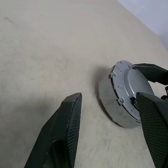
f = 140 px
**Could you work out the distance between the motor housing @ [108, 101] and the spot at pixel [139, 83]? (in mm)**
The distance from the motor housing @ [108, 101] to the spot at pixel [139, 83] is 51 millimetres.

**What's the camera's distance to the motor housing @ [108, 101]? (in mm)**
The motor housing @ [108, 101] appears at a camera distance of 155 millimetres.

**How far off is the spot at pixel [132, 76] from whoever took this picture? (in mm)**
Seen from the camera, the spot at pixel [132, 76] lies at a depth of 170 millimetres.

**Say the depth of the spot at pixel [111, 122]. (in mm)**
The spot at pixel [111, 122] has a depth from the camera of 165 millimetres.

